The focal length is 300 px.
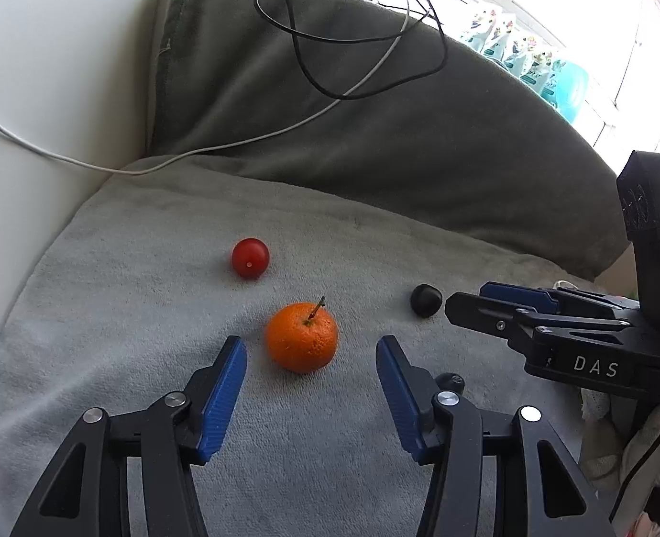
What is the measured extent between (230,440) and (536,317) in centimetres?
15.3

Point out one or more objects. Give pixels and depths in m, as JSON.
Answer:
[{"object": "mandarin", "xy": [302, 337], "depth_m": 0.137}]

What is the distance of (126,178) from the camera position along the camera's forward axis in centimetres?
20.2

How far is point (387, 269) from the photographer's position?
230 mm

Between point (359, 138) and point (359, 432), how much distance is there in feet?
0.829

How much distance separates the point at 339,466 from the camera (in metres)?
0.120

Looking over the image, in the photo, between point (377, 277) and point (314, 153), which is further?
point (314, 153)

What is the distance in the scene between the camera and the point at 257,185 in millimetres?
251

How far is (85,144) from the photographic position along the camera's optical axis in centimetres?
15.3

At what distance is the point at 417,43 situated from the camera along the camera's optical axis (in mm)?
203

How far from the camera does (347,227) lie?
25.0 cm

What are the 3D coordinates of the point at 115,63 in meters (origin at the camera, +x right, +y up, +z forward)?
(-0.172, 0.169, 0.147)

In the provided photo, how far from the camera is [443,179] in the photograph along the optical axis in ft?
1.000

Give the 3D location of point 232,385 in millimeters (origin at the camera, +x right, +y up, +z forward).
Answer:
(-34, -41, 94)

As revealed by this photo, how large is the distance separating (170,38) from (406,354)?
321 millimetres

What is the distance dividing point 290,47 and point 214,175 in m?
0.137

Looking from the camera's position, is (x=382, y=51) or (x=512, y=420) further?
(x=382, y=51)

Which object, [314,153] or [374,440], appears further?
[314,153]
